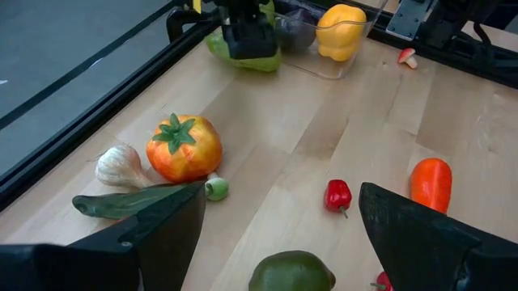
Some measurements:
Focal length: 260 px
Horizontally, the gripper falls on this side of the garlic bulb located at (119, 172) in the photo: right
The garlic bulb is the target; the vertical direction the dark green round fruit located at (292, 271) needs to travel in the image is up.
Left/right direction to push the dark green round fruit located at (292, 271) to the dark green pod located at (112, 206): left.
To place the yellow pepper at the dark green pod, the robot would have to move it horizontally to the left in the image.
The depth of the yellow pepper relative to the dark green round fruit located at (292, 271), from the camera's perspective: farther.
